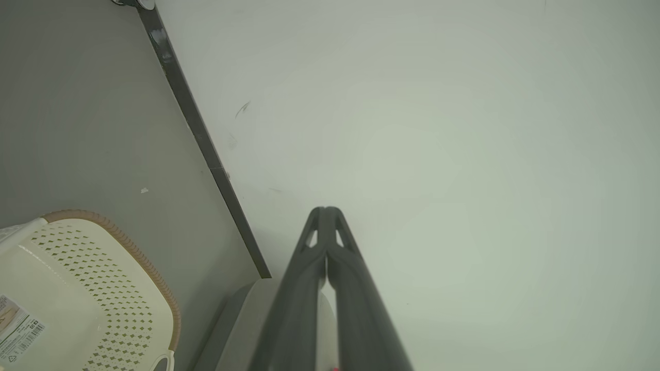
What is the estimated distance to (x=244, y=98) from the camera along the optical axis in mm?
630

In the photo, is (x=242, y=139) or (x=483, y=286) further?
(x=483, y=286)

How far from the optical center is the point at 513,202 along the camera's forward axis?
27.82 inches

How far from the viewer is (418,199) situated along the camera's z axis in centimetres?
73.6

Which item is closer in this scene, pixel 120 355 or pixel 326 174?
pixel 120 355

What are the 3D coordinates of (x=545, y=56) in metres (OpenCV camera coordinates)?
(0.456, -0.257, 0.512)

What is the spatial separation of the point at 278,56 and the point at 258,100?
11.8 cm

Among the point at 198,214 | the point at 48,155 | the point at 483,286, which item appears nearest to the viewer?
the point at 48,155

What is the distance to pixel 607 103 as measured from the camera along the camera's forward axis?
54.2 cm

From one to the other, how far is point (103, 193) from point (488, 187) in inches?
34.66

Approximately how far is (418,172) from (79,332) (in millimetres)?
762

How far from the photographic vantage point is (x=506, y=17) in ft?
1.59

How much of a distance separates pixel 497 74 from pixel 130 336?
85.7 centimetres

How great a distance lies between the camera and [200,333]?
63.5 centimetres

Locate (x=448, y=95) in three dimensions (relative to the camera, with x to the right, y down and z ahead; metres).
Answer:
(0.274, -0.189, 0.579)

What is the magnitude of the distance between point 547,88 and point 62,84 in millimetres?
935

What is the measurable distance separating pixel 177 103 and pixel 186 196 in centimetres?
23.9

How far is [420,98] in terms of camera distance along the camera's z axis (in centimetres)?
59.0

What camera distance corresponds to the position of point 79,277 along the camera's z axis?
1.177 ft

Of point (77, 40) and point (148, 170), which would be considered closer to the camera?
point (77, 40)

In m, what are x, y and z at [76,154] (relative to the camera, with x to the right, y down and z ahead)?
(-0.421, -0.039, 0.401)

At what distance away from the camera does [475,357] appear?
116.0 centimetres

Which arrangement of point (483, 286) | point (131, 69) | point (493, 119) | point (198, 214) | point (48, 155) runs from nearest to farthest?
point (48, 155), point (131, 69), point (493, 119), point (198, 214), point (483, 286)
